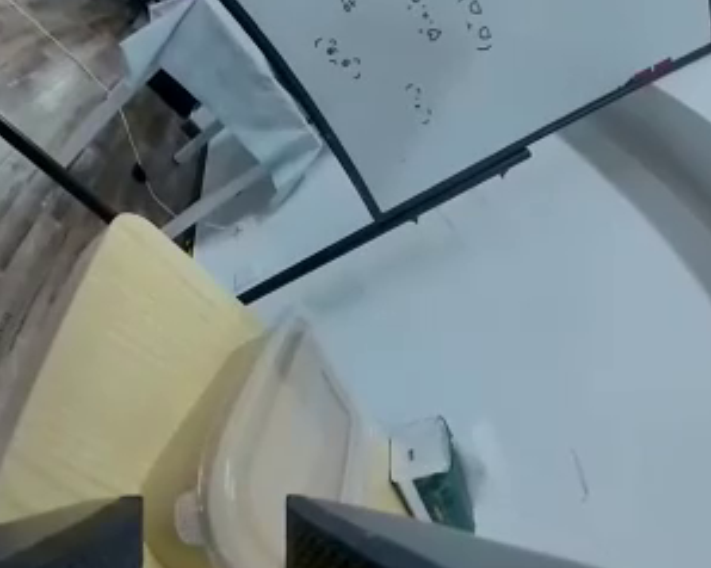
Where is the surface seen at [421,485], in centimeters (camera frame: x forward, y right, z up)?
(39.6, 8.8, -22.5)

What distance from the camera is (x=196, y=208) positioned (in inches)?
50.10

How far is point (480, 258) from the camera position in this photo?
0.81 meters

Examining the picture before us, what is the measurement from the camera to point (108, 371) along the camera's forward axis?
123mm

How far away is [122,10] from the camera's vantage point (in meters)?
2.13

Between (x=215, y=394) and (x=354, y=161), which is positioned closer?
(x=215, y=394)

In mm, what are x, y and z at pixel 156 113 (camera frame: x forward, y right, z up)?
(1860, -1117, 1086)

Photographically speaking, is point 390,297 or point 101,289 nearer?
point 101,289

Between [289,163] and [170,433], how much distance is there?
1.15 m

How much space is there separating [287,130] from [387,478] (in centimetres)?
104.2

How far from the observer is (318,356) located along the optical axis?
0.23 m

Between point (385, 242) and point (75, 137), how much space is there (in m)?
1.04

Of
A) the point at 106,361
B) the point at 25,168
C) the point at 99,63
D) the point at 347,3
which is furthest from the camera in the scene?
the point at 99,63

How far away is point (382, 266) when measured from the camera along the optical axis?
907mm

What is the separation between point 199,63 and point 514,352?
3.420 feet

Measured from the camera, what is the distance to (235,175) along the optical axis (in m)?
1.59

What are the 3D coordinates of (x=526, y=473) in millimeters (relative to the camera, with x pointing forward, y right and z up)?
(530, 279, -275)

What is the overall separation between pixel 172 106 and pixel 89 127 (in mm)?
1412

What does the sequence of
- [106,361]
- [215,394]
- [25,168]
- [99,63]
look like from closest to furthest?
[106,361] → [215,394] → [25,168] → [99,63]

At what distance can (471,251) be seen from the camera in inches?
32.53

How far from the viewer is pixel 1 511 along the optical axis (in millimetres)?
59

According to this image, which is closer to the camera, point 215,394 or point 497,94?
point 215,394

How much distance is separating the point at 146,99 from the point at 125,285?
2318mm
